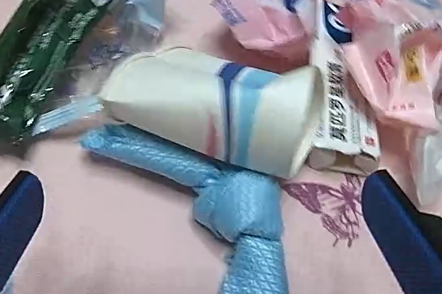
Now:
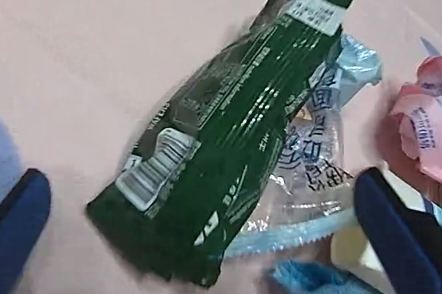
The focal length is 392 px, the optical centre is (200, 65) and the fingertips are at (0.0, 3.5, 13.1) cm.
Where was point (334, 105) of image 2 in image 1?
[138, 18]
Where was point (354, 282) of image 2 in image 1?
[132, 131]
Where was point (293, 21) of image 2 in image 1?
out of view
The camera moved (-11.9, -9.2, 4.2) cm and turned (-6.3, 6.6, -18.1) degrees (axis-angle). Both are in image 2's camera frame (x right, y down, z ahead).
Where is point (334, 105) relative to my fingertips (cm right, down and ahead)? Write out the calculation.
Same point in image 1: (138, 18)
Lens distortion: small
Without the rotation = (138, 18) rotated by (6.3, -6.6, 18.1) degrees = (115, -53)
Disparity in x = 115 - 334 = -219 px
Pixels from centre = 115 - 200 = -85 px
Depth = (focal length · move right - pixels from centre · move ahead) / disparity = (392 · (-11.9) - (-85) · 4.2) / (-219) = (-4664.8 - (-357)) / (-219) = -4307.8 / (-219) = 19.7 cm
Right of the camera ≈ 7.0 cm
Down from the camera ≈ 2.1 cm
Offset = (right, down, depth) - fingertips = (7.0, 2.1, 19.7) - (0.0, 3.5, 13.1) = (7.0, -1.4, 6.6) cm
Between the fingers? no
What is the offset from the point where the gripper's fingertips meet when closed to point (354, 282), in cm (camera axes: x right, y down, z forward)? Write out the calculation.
Same point in image 1: (132, 131)
Lens distortion: too large to triangulate
Depth ≈ 13.6 cm
Right of the camera ≈ 6.4 cm
Down from the camera ≈ 9.0 cm
Offset = (right, down, depth) - fingertips = (6.4, 9.0, 13.6) - (0.0, 3.5, 13.1) = (6.4, 5.5, 0.5) cm
Between the fingers? no
